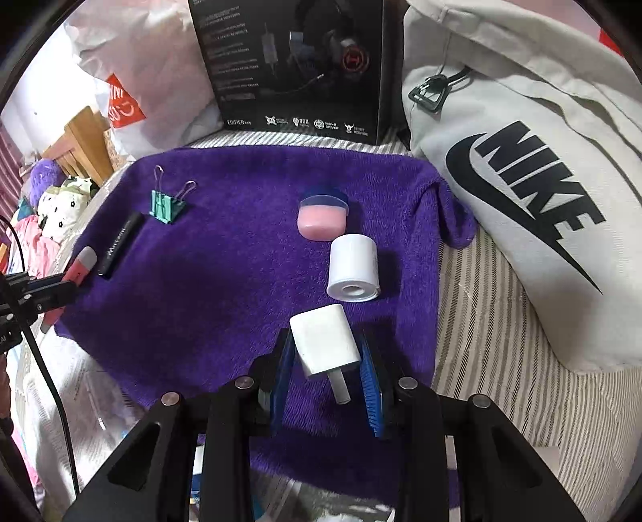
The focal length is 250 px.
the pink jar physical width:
3cm
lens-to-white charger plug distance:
10cm
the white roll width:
3cm
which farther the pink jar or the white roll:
The pink jar
